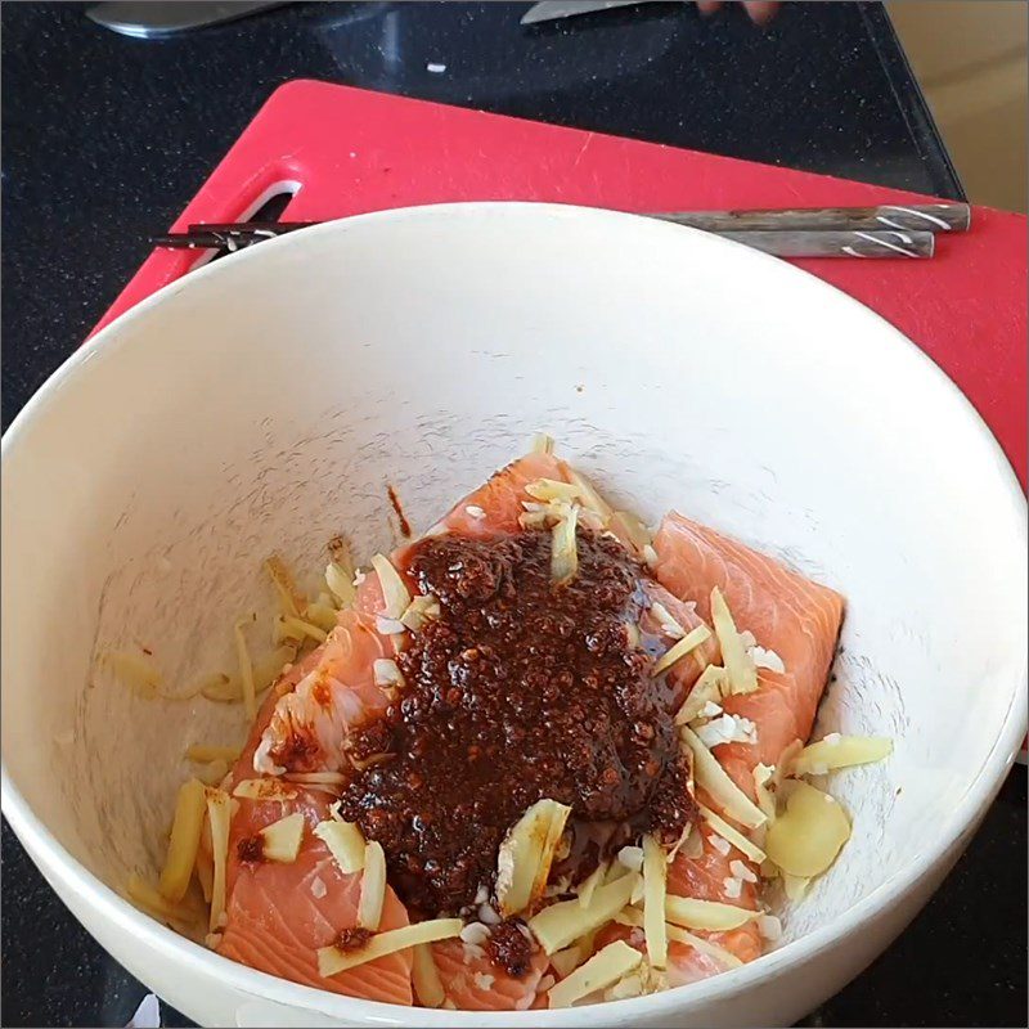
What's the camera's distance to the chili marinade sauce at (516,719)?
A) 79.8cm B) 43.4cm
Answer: B) 43.4cm
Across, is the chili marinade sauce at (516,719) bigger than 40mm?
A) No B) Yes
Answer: B) Yes
